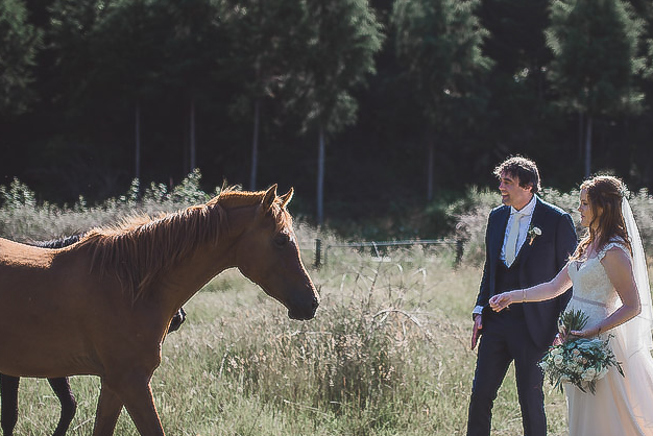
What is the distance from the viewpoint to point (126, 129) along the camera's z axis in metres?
32.8

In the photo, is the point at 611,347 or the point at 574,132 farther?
the point at 574,132

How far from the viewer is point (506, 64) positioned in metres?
38.5

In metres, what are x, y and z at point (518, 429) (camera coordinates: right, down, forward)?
(1.58, 1.73, 5.04)

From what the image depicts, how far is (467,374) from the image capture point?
5910mm

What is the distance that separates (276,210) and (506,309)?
1.61 metres

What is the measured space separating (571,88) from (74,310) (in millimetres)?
30261

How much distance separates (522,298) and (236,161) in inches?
1157

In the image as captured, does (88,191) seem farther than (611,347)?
Yes

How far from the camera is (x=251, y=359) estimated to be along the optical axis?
6.03m

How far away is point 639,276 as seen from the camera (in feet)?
12.1

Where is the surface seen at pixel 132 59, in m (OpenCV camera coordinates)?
(-8.67, -7.11, 30.54)

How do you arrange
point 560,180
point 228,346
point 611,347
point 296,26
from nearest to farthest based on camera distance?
1. point 611,347
2. point 228,346
3. point 296,26
4. point 560,180

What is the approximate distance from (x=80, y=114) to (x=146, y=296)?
97.7 ft

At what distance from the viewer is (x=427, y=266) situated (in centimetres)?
1377

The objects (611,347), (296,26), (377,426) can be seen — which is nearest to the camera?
(611,347)

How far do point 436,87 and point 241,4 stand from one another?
9.65 m

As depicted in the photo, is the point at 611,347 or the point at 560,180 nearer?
the point at 611,347

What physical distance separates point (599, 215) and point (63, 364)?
10.8ft

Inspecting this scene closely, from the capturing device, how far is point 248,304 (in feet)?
30.1

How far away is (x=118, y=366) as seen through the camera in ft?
12.2

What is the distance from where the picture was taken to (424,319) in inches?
262

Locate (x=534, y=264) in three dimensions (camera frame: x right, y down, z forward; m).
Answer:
(1.35, 0.30, 4.02)
